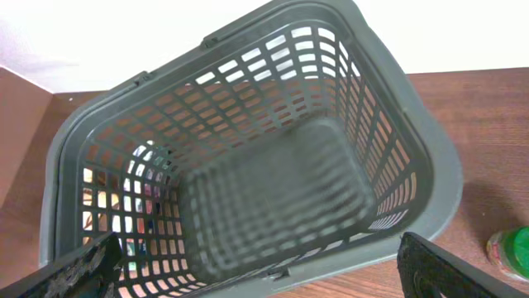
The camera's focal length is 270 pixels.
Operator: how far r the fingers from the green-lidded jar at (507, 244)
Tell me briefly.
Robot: The green-lidded jar at (507, 244) sits 40.5 cm from the gripper's fingertips.
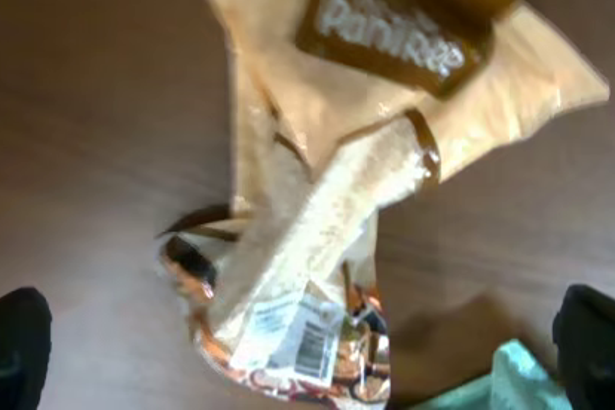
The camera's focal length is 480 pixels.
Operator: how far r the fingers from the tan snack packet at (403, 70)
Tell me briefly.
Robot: The tan snack packet at (403, 70) sits 9.6 cm from the gripper's fingertips.
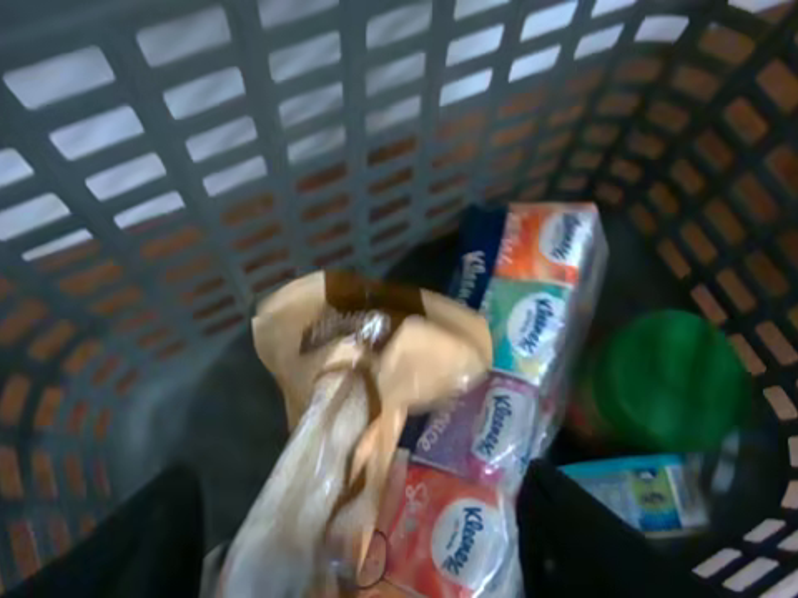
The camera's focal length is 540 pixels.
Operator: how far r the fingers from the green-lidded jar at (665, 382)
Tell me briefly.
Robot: The green-lidded jar at (665, 382) sits 20.5 cm from the gripper's fingertips.
